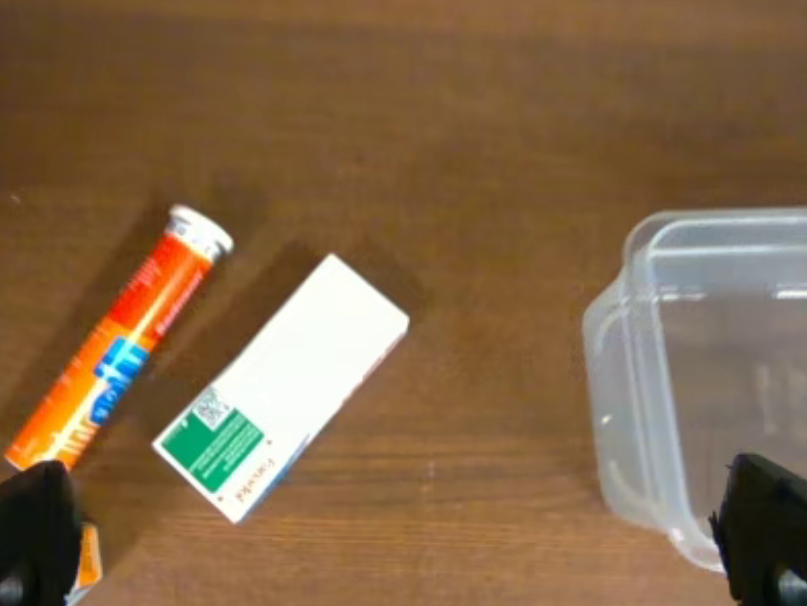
> Operator check: the container seen at <801, 330> left or right of TCP?
right
> Along the gripper's pointing direction, would the container seen at <801, 330> lie beyond a 20 inches advance? Answer yes or no.
no
